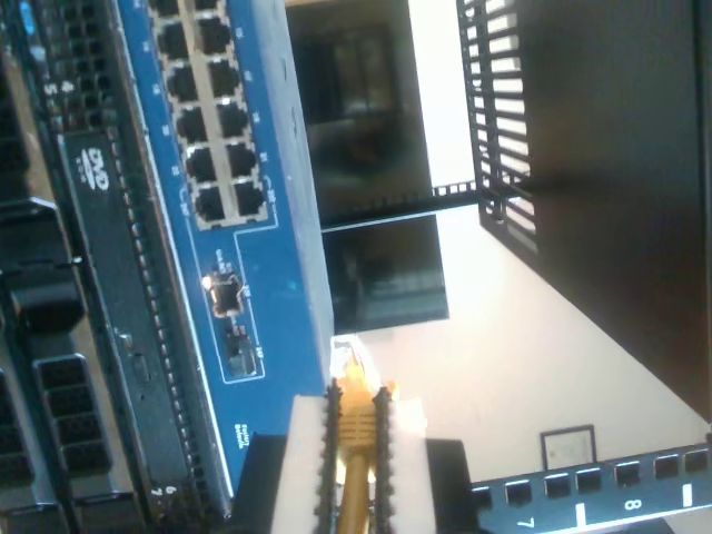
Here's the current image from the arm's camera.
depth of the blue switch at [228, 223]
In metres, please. 0.248 metres.
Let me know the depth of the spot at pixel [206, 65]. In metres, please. 0.234 metres.
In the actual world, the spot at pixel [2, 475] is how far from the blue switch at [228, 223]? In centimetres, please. 12.4 centimetres.
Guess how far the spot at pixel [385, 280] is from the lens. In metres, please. 3.171 metres.
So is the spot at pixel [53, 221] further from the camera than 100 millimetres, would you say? Yes.
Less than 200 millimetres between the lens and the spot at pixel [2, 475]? No.
